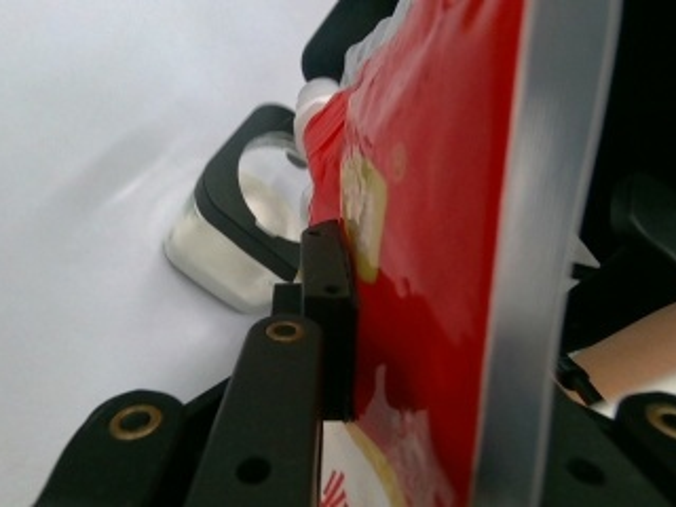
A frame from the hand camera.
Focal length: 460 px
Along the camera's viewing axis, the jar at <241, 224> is 19.1 cm out.
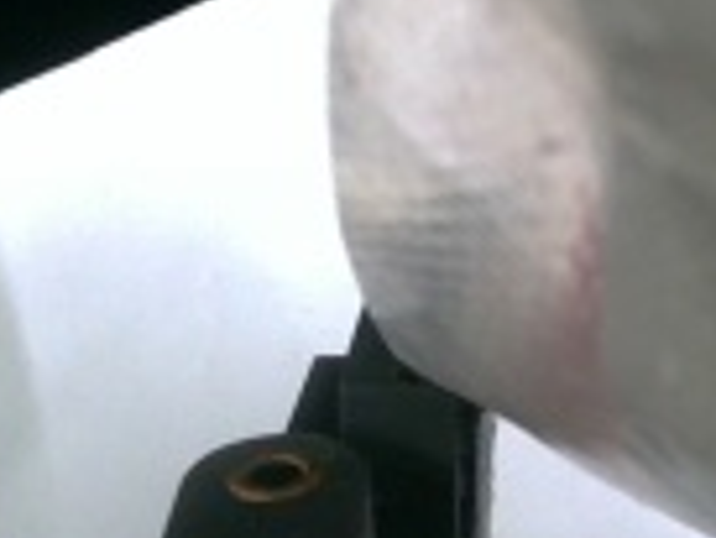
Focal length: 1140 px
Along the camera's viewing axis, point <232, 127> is 34.6 cm out.
